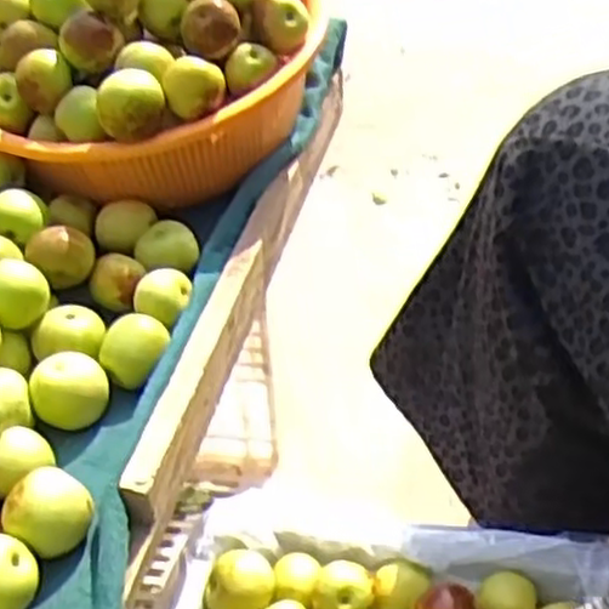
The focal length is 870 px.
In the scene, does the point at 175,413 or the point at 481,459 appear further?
the point at 481,459

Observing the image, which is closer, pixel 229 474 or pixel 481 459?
pixel 481 459

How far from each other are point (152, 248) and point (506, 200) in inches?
8.47

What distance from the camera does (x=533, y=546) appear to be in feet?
1.738

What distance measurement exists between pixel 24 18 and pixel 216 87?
146 mm

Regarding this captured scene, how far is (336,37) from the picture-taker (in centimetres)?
69.7

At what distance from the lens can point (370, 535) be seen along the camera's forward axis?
0.551m

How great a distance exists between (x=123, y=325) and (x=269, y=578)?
182 millimetres

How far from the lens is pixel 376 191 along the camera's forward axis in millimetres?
1324

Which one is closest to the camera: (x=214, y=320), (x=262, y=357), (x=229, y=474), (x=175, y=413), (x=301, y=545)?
(x=175, y=413)

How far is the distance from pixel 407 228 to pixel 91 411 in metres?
0.885

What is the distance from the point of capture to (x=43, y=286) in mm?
476

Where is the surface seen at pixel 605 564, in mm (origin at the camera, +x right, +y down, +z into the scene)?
(179, 155, 518)

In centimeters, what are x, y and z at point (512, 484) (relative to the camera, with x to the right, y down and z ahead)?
(13.4, 11.6, 56.3)

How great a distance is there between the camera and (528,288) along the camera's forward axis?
0.472 metres

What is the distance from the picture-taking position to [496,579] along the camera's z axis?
0.522 metres

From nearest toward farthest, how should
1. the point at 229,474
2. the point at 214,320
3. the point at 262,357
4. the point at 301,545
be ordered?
the point at 214,320, the point at 301,545, the point at 262,357, the point at 229,474

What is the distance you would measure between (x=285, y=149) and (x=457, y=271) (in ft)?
0.478

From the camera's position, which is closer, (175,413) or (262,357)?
(175,413)

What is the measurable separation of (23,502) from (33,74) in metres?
0.277

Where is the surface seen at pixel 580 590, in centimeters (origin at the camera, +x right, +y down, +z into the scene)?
(16.4, 16.9, 51.6)

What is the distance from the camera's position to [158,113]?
508mm

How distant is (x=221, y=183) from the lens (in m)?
0.601
